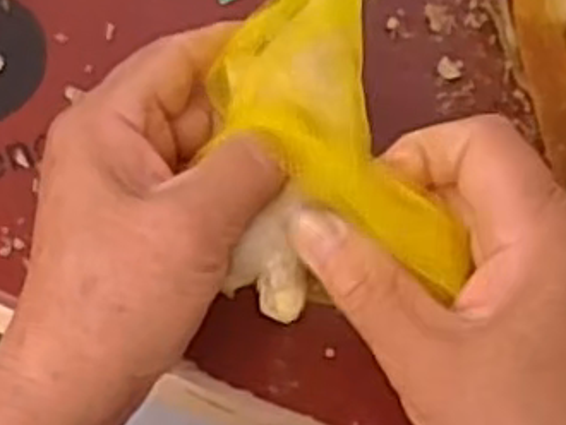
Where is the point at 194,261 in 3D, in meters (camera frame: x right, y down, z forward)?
(-0.025, 0.014, 0.303)

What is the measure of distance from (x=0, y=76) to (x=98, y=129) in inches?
5.31

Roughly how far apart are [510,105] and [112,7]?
0.171 m

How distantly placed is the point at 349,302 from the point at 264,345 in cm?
8.3

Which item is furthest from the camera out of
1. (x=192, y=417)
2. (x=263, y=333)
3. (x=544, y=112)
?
(x=192, y=417)

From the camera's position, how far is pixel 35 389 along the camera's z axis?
0.294m

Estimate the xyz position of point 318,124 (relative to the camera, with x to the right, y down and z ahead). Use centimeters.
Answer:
(1.1, -2.7, 33.4)

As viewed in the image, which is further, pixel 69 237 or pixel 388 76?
pixel 388 76

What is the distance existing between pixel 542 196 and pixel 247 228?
3.33 inches

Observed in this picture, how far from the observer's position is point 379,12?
46.1 centimetres

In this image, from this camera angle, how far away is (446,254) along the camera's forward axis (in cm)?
32.1

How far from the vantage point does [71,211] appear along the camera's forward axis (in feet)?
1.011

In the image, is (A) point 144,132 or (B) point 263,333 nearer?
(A) point 144,132

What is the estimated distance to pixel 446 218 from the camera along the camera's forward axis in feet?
1.074

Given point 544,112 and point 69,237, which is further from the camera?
point 544,112

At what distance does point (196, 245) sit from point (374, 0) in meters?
0.201

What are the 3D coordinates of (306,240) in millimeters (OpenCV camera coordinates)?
(7, 8, 317)

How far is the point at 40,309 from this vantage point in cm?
30.5

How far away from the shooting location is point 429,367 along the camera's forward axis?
30.1 centimetres

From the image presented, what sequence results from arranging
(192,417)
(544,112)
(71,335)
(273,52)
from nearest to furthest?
(71,335) → (273,52) → (544,112) → (192,417)

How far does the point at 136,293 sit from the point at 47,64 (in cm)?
17.2

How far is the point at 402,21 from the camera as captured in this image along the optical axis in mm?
459

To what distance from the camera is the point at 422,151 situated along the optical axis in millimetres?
328
